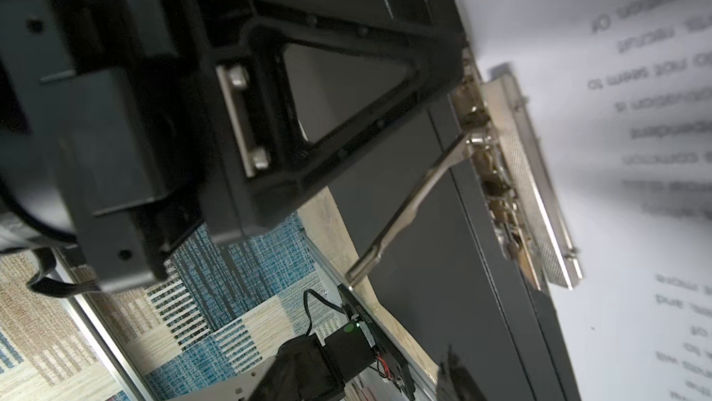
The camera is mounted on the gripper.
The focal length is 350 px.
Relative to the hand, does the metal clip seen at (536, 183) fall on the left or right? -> It's right for the metal clip seen at (536, 183).
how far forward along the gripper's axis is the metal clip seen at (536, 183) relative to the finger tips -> I'd say 4.1 centimetres.
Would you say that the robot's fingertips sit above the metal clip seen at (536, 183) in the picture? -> No.
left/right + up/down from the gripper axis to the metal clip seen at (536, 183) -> It's 5.8 centimetres right and 3.4 centimetres up in the gripper's frame.
